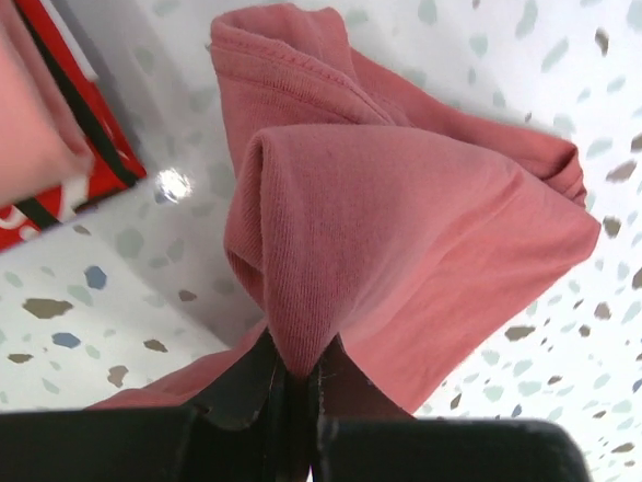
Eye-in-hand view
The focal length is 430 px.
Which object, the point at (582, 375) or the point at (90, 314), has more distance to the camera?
The point at (582, 375)
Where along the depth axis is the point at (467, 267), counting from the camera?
268 mm
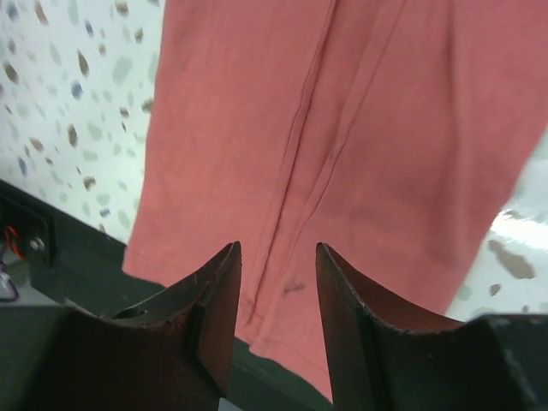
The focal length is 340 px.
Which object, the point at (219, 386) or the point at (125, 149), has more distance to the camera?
The point at (125, 149)
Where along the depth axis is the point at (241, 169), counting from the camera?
257 mm
